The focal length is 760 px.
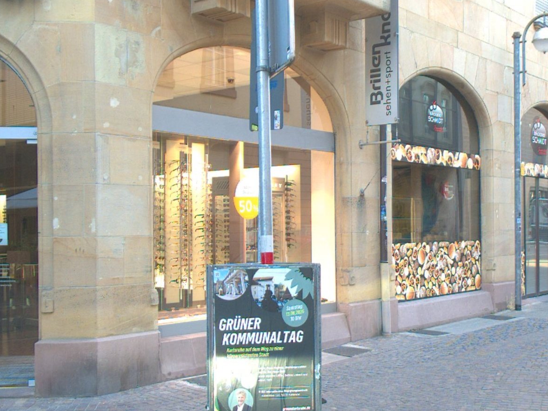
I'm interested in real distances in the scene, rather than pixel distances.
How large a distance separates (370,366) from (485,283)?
5.47 meters

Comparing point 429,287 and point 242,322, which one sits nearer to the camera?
point 242,322

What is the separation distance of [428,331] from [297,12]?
22.7 ft

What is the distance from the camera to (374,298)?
10.0m

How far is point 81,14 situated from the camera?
22.6 ft

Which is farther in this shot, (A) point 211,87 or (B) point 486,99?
(B) point 486,99

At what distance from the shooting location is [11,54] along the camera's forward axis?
6846 mm

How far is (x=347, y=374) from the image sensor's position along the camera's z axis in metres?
7.58

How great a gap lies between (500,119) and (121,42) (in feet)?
26.1

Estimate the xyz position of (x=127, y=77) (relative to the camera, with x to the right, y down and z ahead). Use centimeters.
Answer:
(-135, -113, 711)

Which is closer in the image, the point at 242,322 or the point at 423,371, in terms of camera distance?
the point at 242,322

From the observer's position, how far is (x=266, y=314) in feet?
14.8

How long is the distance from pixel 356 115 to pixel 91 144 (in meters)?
4.02

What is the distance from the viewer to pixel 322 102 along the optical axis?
10036 mm

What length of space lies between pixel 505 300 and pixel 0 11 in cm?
934

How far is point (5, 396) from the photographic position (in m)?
6.70

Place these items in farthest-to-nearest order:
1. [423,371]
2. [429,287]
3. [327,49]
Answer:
[429,287] > [327,49] > [423,371]

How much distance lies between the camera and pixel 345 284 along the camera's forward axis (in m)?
9.71

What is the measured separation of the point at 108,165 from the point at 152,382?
1.97m

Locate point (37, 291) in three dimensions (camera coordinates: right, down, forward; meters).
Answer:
(-2.13, 0.74, 6.96)

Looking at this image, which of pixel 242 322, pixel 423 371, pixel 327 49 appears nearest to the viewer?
pixel 242 322

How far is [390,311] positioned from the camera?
32.9 feet

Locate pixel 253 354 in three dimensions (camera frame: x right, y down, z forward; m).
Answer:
(-0.12, 0.85, 4.52)
